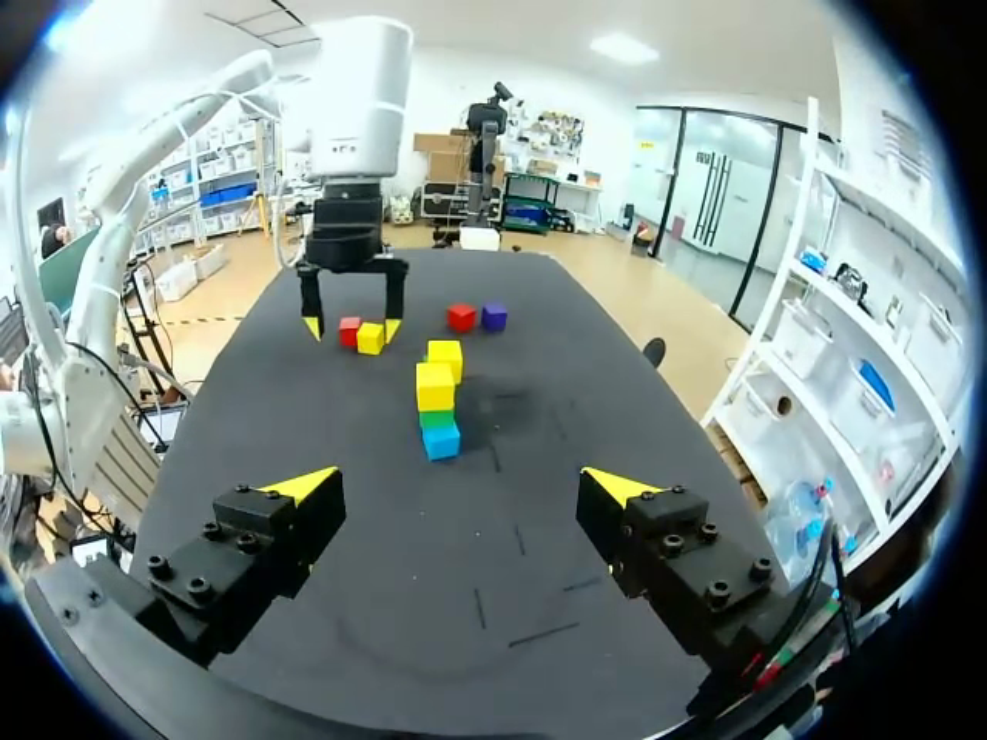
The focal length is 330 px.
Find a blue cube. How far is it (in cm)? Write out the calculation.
Location: (440, 440)
Endpoints: (424, 446), (460, 438)
Size in pixels = √((460 - 424)² + (446 - 438)²) = 37 px
Actual size ≈ 3.4 cm
Depth = focal length · actual size / size in pixels = 330 · 3.4 / 37 = 30.3 cm
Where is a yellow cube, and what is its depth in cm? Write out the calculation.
Location: (434, 376)
Endpoints: (435, 363), (435, 410)
Size in pixels = 410 - 363 = 47 px
Actual size ≈ 4.1 cm
Depth = focal length · actual size / size in pixels = 330 · 4.1 / 47 = 28.8 cm
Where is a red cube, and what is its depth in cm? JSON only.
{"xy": [460, 315], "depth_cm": 48.0}
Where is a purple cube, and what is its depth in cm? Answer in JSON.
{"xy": [495, 315], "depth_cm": 49.4}
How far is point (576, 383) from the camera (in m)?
0.423
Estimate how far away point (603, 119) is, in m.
3.553
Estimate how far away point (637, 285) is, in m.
2.880
